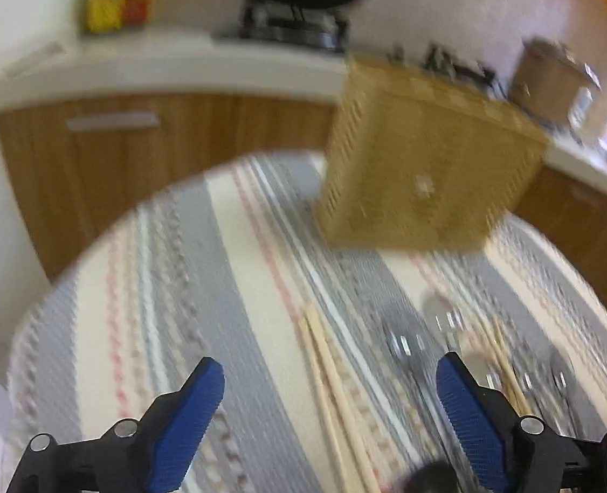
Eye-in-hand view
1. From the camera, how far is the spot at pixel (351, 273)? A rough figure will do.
26 cm
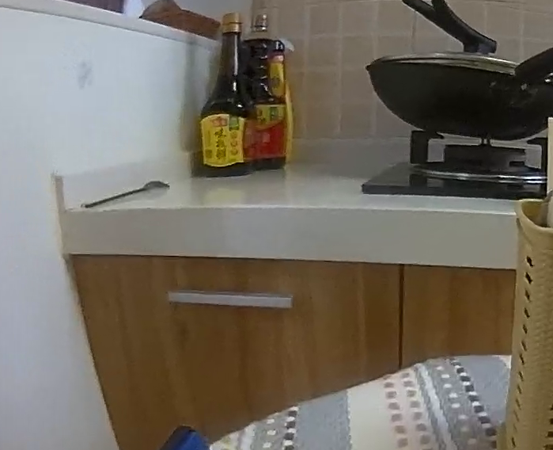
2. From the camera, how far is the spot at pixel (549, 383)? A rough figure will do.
18 cm
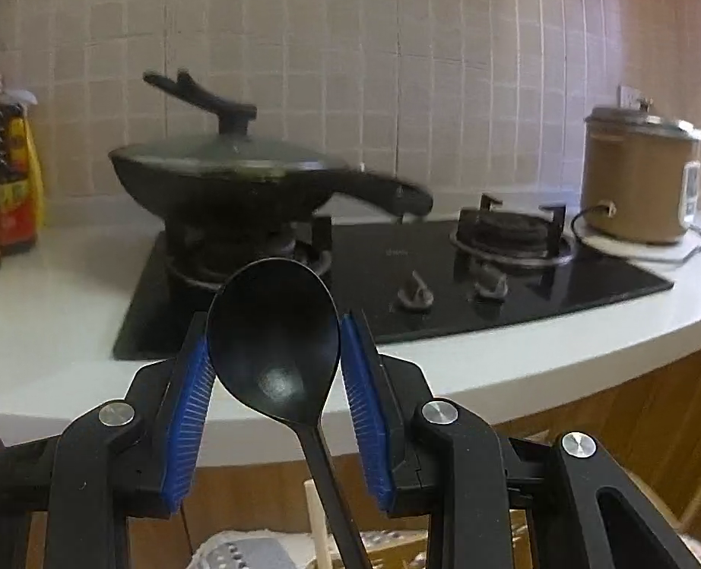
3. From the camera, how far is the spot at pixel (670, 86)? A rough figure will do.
107 cm
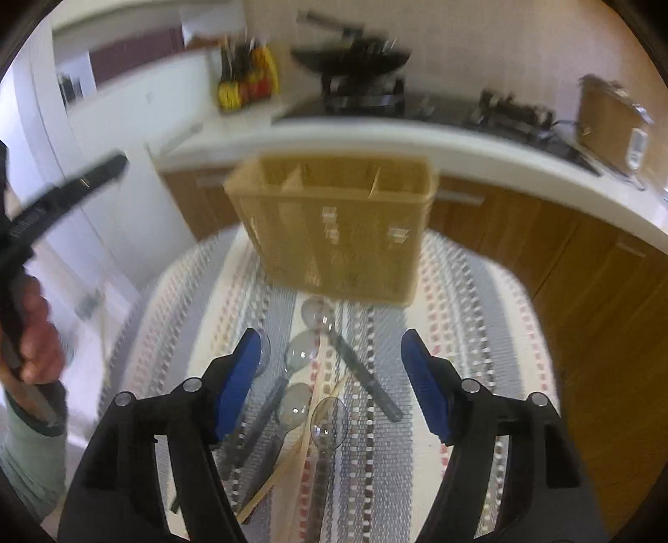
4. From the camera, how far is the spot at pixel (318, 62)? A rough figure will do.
44 cm
